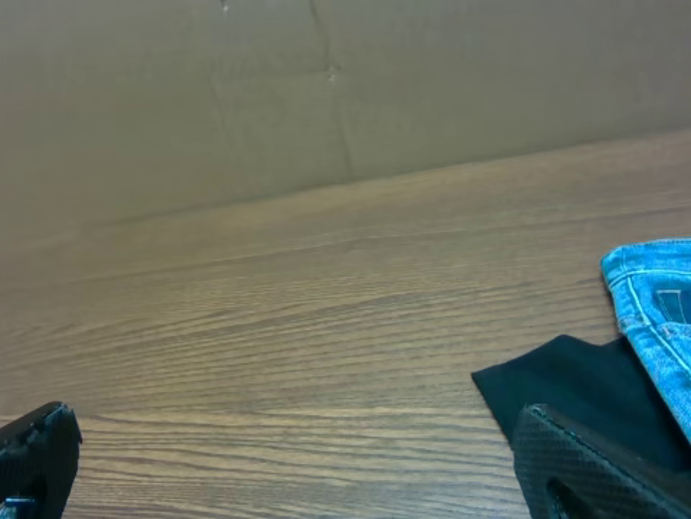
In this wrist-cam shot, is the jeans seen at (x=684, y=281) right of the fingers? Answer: Yes
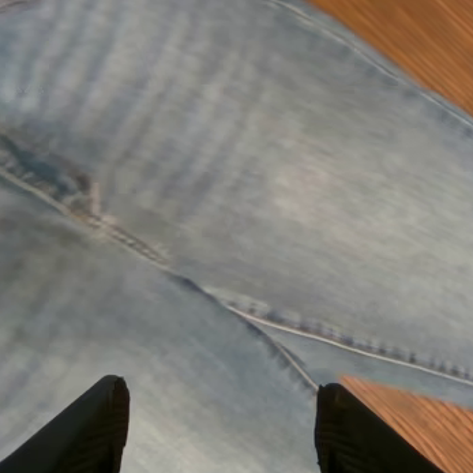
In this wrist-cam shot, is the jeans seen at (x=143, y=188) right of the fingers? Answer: No
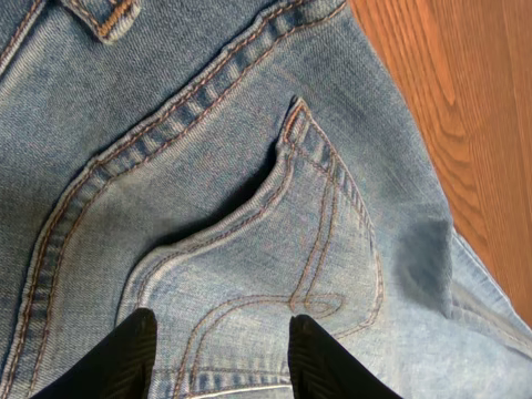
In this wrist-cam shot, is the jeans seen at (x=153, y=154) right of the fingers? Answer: No
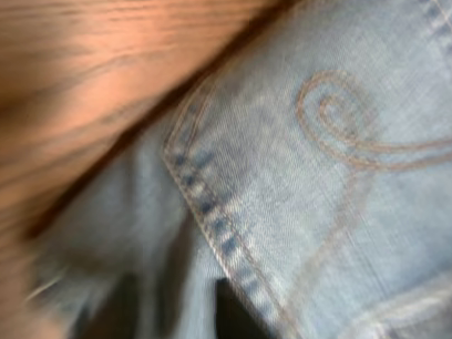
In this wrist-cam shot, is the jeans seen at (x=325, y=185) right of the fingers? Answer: Yes
